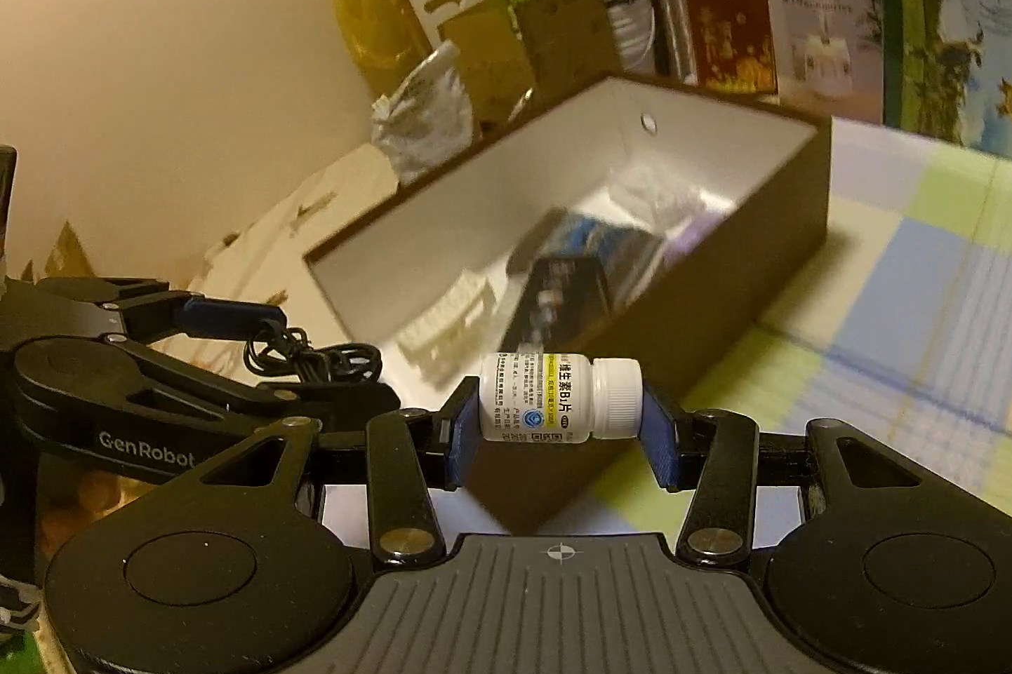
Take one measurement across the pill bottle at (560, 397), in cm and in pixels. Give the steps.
Actual size ≈ 2.3 cm
Endpoints: (560, 353), (560, 442)
Size in the image = 442 - 353 = 89 px
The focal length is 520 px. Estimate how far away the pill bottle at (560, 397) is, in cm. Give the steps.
Distance = focal length × actual size / size in the image = 520 × 2.3 / 89 = 13.4 cm
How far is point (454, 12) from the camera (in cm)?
134.4
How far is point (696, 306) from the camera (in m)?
0.30
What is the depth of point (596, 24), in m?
1.32
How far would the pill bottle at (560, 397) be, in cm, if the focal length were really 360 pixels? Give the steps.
Distance = focal length × actual size / size in the image = 360 × 2.3 / 89 = 9.3 cm
